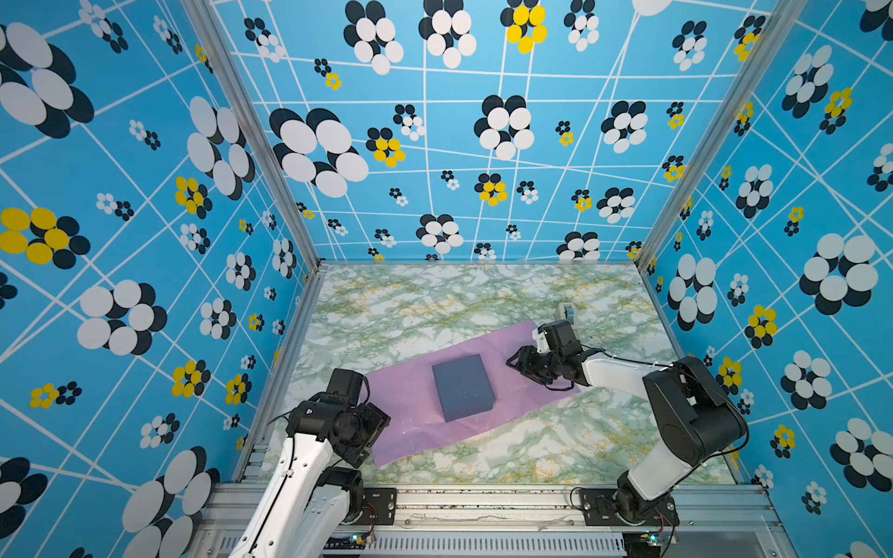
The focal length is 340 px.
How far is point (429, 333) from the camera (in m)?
1.05
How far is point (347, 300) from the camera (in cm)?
112.7
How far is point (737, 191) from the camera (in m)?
0.84
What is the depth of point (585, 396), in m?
0.92
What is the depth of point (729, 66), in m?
0.79
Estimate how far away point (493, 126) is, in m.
0.91
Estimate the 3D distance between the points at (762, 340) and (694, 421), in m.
0.48
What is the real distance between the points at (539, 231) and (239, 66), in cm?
92.7
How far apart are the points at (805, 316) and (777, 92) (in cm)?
48.3
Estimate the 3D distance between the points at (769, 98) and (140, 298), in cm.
132.5
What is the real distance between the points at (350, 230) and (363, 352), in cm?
43.4
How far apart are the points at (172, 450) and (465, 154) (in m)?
0.96
